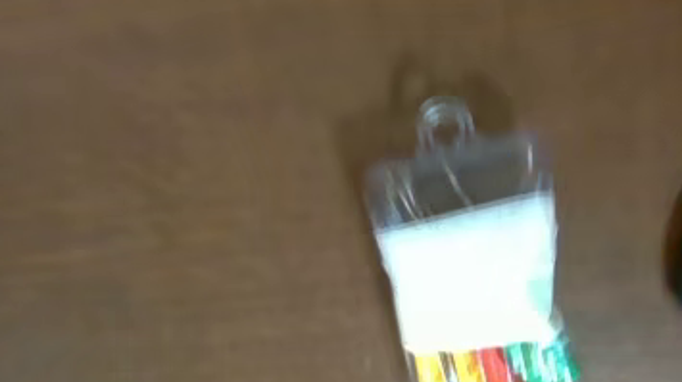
Query: In the displayed image, does the small packet lie down or up relative to the white label?
Result: up
Query: Is the white label too wide for the jaws at an opening of 3 cm?
Result: Yes.
Query: To get the white label to the horizontal middle of the wrist-camera image, which way does it need to be moved sideways?
Result: left
Query: Which horizontal direction must the small packet itself travel to be centred in the picture?
Result: left
